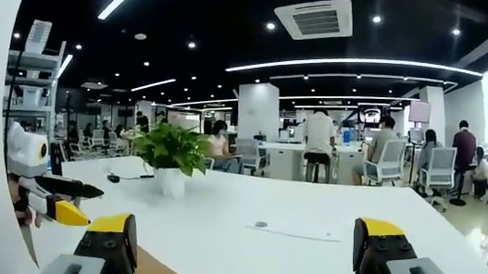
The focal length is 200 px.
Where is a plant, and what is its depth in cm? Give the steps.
Pixel: (170, 146)
Opposite edges: (166, 168), (176, 126)
Apparent span = sqrt((176 - 166)^2 + (168 - 126)^2) = 43 px
Physical span: about 18.2 cm
Distance = focal length * physical span / apparent span = 200 * 18.2 / 43 = 84.7 cm
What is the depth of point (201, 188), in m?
0.94
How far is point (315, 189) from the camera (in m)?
0.92
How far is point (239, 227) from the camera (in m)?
0.55
